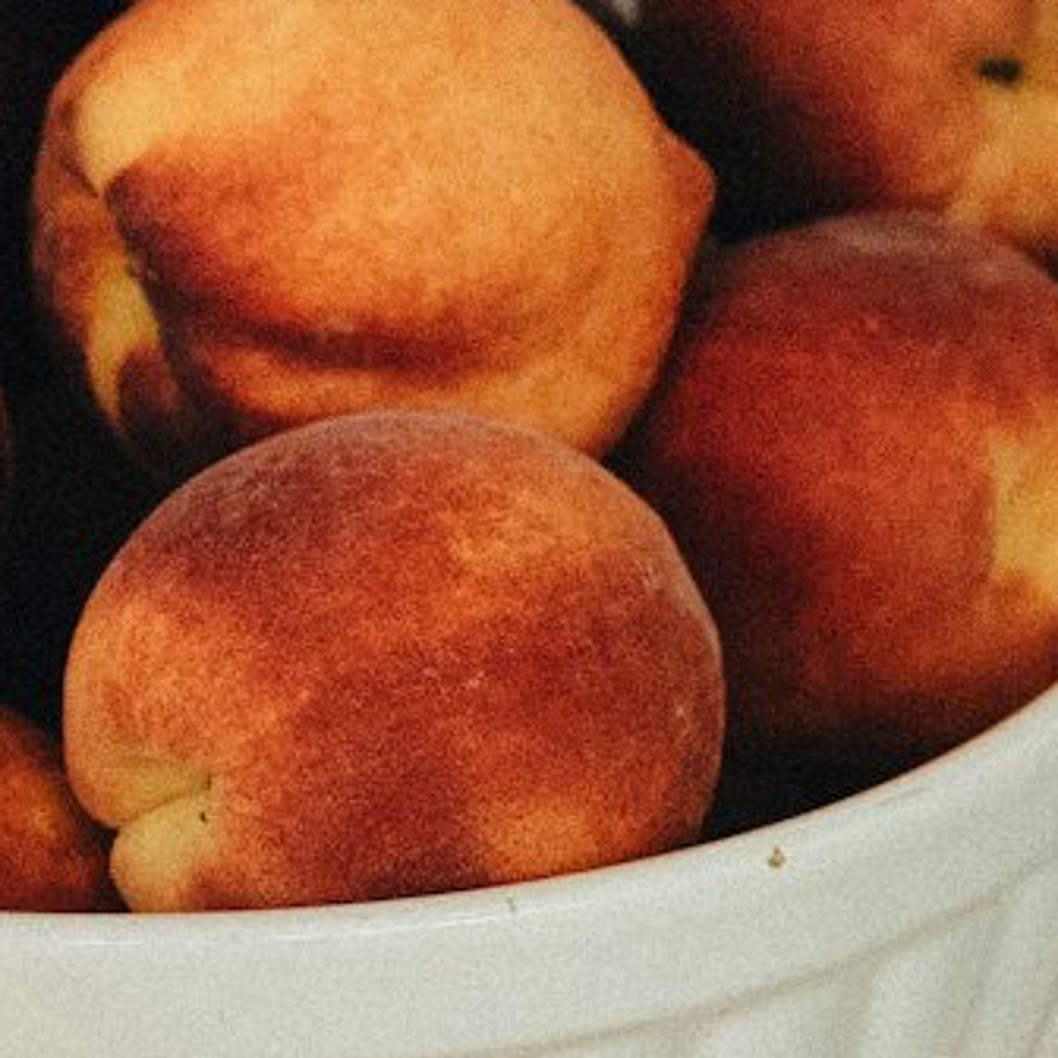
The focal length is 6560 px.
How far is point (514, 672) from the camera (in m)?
0.688
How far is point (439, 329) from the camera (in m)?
0.722
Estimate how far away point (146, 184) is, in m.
0.725
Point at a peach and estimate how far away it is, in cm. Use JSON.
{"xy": [360, 203], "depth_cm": 71.8}
